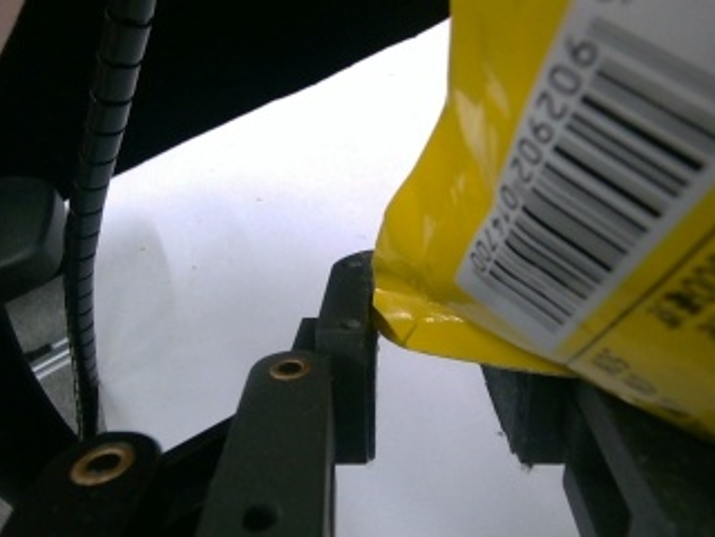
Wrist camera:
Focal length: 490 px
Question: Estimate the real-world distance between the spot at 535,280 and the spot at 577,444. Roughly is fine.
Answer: 3 cm

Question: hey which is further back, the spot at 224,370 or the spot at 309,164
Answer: the spot at 309,164

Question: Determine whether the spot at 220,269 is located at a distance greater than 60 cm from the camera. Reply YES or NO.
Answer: NO

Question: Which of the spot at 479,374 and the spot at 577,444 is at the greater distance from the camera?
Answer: the spot at 479,374

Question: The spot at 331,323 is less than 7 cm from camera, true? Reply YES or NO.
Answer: NO

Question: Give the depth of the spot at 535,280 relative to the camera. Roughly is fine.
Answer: 6 cm

